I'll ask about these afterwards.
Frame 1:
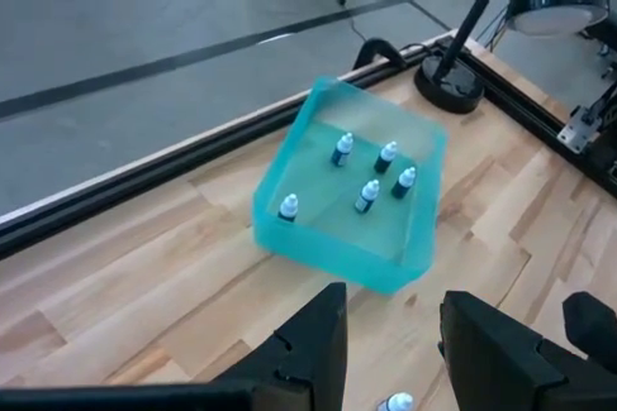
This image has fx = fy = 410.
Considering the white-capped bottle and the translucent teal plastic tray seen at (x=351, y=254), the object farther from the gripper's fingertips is the white-capped bottle.
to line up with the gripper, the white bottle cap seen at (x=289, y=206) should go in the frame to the right.
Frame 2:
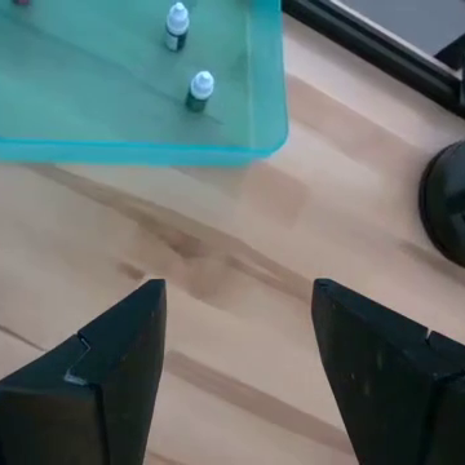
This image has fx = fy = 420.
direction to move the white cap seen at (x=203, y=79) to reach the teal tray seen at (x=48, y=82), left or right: left
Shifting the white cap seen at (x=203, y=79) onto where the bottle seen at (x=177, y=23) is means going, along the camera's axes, 21mm left, 48mm up and 10mm forward.
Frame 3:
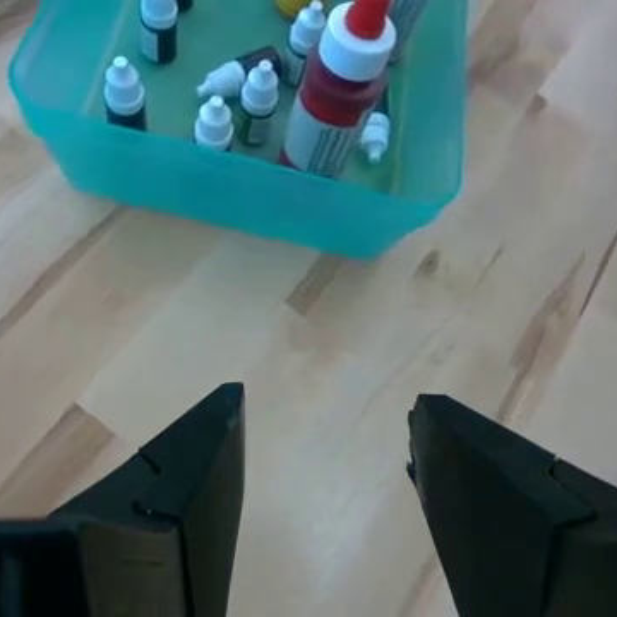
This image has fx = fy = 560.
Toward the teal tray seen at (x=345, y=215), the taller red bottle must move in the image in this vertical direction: down.
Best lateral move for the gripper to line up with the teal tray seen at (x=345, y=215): right.
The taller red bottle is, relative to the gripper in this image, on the right.
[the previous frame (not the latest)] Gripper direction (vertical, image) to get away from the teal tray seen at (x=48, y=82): down.
